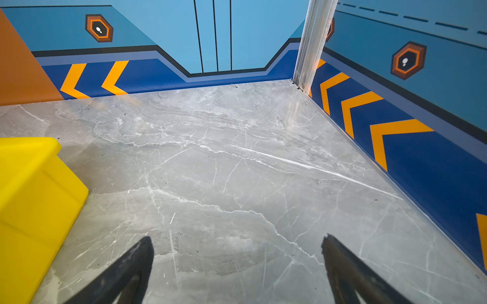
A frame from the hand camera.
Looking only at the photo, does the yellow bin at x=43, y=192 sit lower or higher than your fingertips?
higher
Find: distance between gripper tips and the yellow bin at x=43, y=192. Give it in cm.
17.5
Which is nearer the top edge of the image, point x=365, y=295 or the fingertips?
the fingertips
